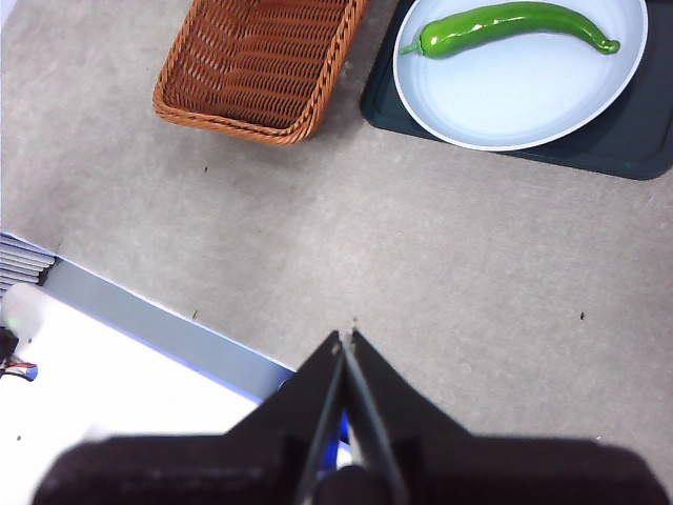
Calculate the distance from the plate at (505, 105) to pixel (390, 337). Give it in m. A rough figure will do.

About 0.22 m

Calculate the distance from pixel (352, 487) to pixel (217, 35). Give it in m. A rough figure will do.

About 0.54 m

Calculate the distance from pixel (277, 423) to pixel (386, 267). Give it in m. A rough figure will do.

About 0.34 m

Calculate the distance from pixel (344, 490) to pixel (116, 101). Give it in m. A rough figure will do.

About 0.65 m

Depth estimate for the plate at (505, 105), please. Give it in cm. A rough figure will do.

About 41 cm

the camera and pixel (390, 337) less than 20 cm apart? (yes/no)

No

